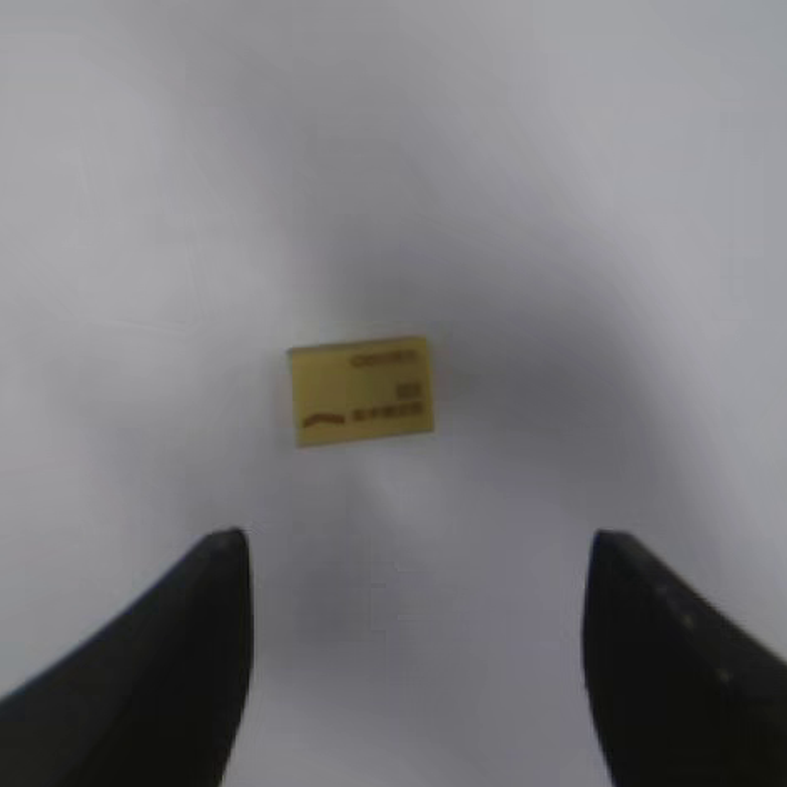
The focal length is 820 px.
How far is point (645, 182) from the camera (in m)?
0.20
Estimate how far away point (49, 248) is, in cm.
17.9
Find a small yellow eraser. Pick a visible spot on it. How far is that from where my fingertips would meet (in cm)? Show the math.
Where the fingertips would meet: at (418, 613), depth ≈ 12.0 cm
Small yellow eraser: at (356, 391), depth ≈ 18.3 cm
Ahead = object depth − fingertip depth = 18.3 − 12.0 = 6.3 cm
Right of the fingertips ≈ -1.2 cm
Down from the fingertips ≈ -3.1 cm
Distance = √(ahead² + right² + down²) = √(6.3² + (-1.2)² + (-3.1)²) = 7.1 cm
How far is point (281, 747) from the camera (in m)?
0.20
